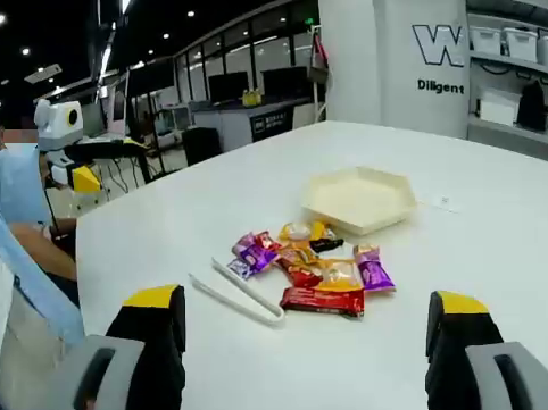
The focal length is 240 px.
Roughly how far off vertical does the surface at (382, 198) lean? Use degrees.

87°.

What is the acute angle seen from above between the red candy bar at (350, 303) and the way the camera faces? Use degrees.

67°.

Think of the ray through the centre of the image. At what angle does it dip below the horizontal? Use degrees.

29°.

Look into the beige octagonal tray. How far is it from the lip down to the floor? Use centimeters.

2.6 cm.

